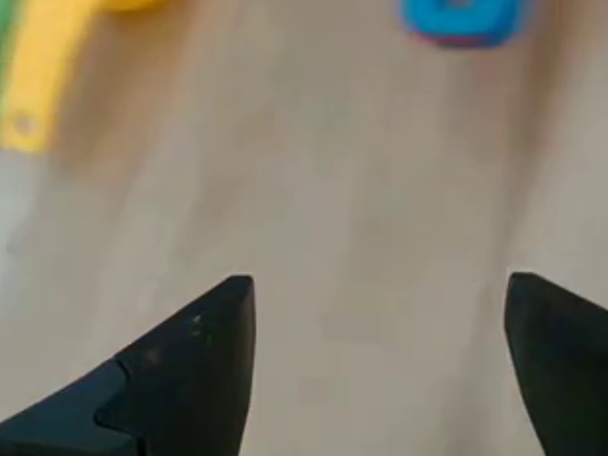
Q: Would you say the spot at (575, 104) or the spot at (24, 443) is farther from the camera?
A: The spot at (575, 104)
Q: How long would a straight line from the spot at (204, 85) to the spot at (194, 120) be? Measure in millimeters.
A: 16 mm
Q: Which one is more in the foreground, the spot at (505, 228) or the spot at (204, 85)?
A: The spot at (505, 228)
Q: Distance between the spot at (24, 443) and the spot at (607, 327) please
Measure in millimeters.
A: 70 mm
